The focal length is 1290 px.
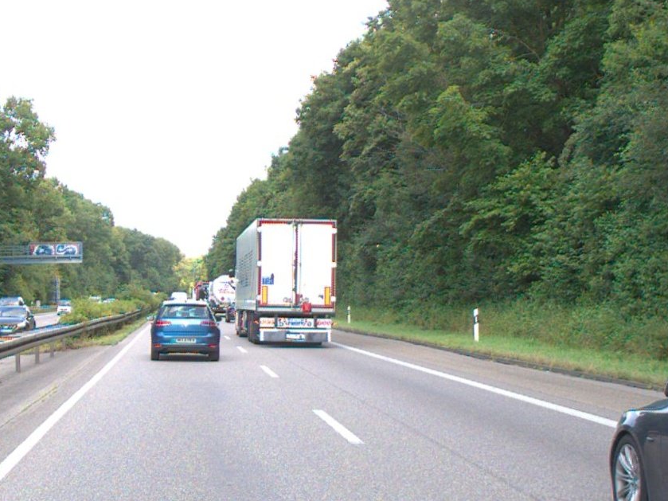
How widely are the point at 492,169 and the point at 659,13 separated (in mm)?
10807

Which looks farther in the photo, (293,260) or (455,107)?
(455,107)

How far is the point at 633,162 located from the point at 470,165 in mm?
13654

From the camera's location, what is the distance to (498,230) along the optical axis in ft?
154

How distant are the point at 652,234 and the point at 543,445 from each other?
2072cm

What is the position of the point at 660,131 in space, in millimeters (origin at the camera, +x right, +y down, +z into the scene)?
(7558, -2618, 30960)

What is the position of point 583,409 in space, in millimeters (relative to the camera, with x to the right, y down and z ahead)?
(3545, 2165, 18766)

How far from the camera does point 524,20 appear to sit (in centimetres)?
5150

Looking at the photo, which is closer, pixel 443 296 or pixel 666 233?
pixel 666 233

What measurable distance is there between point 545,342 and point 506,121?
55.3 ft

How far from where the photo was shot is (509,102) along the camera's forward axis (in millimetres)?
46843

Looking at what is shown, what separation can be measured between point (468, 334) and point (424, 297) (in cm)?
2065

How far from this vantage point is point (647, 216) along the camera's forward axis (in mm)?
33423

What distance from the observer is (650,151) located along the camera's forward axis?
31666mm

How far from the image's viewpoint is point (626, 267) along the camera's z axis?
35268mm

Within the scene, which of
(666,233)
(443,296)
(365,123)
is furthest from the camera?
(365,123)

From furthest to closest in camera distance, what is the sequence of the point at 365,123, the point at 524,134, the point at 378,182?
the point at 365,123 → the point at 378,182 → the point at 524,134

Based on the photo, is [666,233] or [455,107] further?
[455,107]

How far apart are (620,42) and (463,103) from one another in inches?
313

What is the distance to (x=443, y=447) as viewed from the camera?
13.5m

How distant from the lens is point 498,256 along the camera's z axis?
2032 inches

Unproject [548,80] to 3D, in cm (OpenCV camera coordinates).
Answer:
(809, -612, 5016)

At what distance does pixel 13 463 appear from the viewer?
11.6 meters
